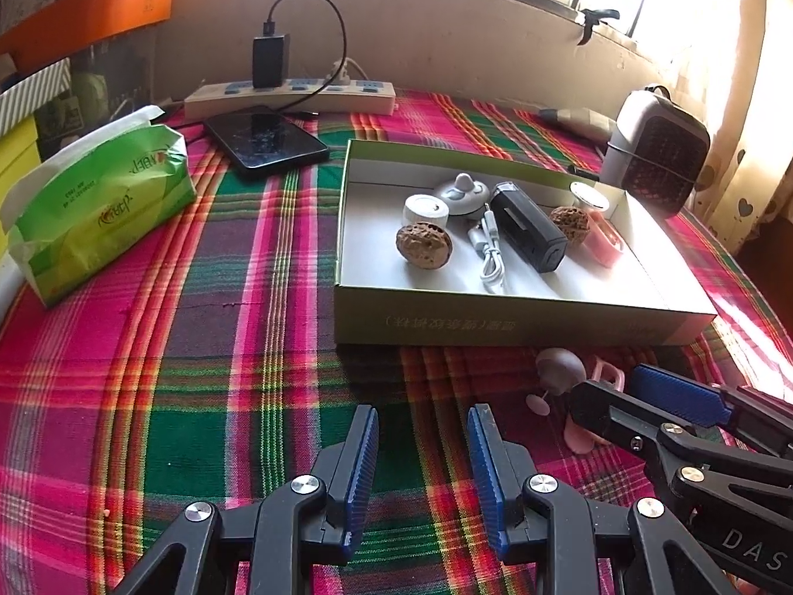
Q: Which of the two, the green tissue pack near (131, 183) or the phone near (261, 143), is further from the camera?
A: the phone
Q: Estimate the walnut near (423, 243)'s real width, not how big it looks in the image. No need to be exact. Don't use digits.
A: one inch
